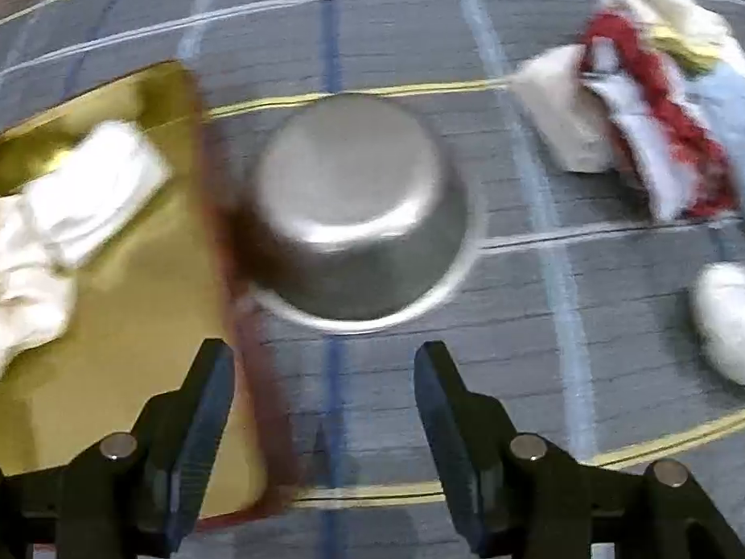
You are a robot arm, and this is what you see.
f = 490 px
Determine whether the steel bowl is narrower than 0.055 m. -> No.
Distance from the white cloth @ (x=24, y=242) to the steel bowl @ (x=360, y=220)? Answer in a sentence. -> As the crow flies, the steel bowl @ (x=360, y=220) to the white cloth @ (x=24, y=242) is 0.185 m.
